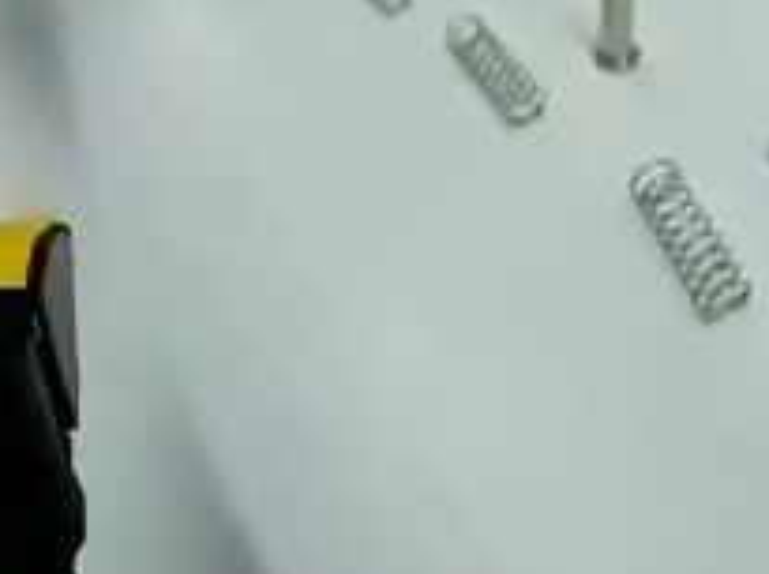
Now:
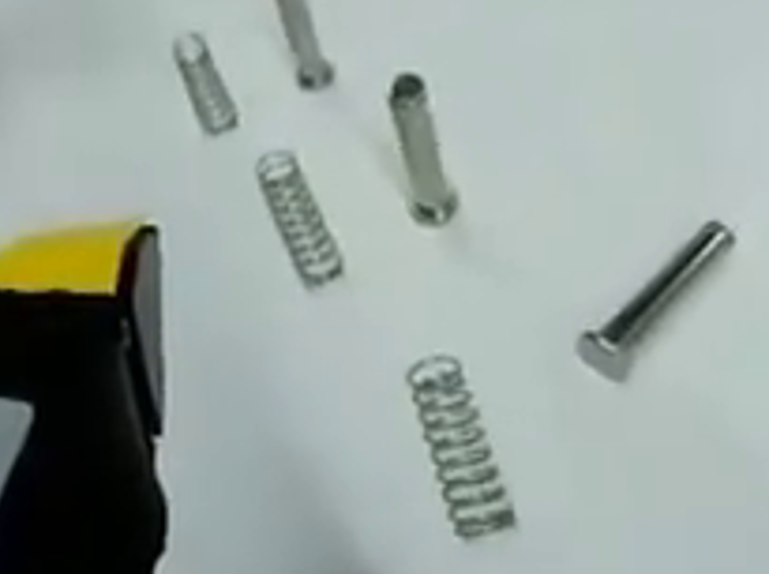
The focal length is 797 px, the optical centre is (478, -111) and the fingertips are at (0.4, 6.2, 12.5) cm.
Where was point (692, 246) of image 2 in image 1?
out of view
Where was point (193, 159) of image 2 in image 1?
[369, 36]
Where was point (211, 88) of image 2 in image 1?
out of view
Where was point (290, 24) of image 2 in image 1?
out of view
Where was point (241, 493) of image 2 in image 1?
[468, 311]
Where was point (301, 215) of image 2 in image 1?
[499, 65]
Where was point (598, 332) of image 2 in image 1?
out of view
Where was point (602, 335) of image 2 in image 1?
out of view
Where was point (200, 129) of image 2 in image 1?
[373, 10]
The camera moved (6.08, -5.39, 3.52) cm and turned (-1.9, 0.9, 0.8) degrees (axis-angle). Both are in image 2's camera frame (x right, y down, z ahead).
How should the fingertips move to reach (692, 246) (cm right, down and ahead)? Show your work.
In image 1: out of view, so can't triangulate
Estimated depth ≈ 21.5 cm
Right of the camera ≈ 6.4 cm
Down from the camera ≈ 10.7 cm
Offset = (right, down, depth) - fingertips = (6.4, 10.7, 21.5) - (0.4, 6.2, 12.5) = (6.0, 4.5, 9.0) cm
Between the fingers? no
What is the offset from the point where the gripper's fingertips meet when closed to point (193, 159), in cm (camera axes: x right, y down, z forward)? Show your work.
In image 1: (369, 36)
Lens distortion: too large to triangulate
Estimated depth ≈ 27.6 cm
Right of the camera ≈ -10.8 cm
Down from the camera ≈ 10.3 cm
Offset = (right, down, depth) - fingertips = (-10.8, 10.3, 27.6) - (0.4, 6.2, 12.5) = (-11.2, 4.1, 15.1) cm
Between the fingers? no
